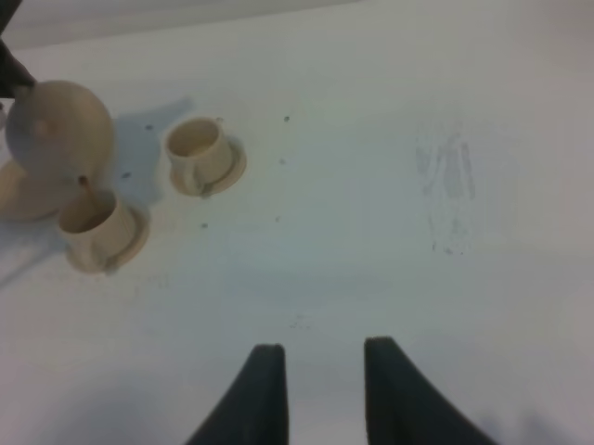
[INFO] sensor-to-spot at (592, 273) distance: 41.1cm.
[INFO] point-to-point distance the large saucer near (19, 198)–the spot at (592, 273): 51.5cm.
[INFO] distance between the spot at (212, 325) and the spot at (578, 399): 36.3cm.
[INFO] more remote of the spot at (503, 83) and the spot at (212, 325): The spot at (503, 83).
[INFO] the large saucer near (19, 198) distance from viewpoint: 55.9cm.
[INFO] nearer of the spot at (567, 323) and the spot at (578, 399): The spot at (578, 399).
